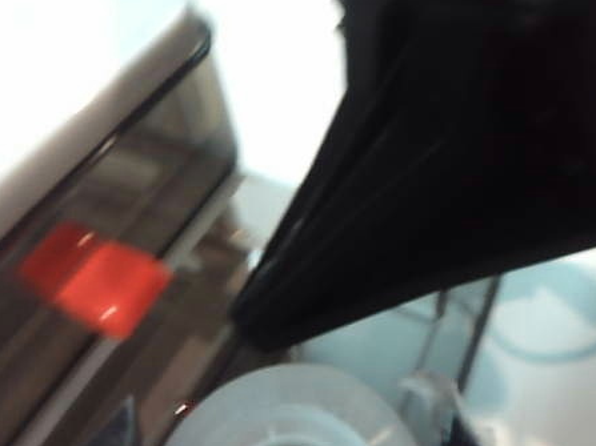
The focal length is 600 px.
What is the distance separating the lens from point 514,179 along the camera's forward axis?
133 mm

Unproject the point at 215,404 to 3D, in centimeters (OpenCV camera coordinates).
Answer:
(-1.4, 3.2, 11.0)

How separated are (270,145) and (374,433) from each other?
0.772ft

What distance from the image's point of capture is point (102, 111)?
4.78 inches

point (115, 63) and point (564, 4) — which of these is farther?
point (115, 63)

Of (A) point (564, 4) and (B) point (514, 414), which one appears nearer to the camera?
(A) point (564, 4)

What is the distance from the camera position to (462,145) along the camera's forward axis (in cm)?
12.0

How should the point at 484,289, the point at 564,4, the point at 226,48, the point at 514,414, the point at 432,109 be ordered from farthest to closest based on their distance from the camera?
the point at 226,48, the point at 484,289, the point at 514,414, the point at 432,109, the point at 564,4

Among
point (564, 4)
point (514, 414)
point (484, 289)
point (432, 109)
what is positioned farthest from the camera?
point (484, 289)

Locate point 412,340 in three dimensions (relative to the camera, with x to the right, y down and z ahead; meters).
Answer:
(0.046, 0.047, 0.242)

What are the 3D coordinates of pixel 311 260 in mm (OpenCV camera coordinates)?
(3, 8, 128)

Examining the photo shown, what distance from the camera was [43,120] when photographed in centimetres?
11.5

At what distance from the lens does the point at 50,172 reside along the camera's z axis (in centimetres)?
11.4

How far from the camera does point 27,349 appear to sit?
0.12m

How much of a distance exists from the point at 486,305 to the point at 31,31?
0.20 meters

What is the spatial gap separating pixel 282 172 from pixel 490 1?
210mm

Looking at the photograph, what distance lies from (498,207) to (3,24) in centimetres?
11.7

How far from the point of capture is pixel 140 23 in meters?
0.13

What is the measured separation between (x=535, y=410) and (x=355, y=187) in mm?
149

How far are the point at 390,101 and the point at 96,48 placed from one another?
0.207 feet

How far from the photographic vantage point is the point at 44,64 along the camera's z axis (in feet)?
0.41

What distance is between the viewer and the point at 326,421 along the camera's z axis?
0.352 ft

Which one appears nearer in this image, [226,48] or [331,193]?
[331,193]
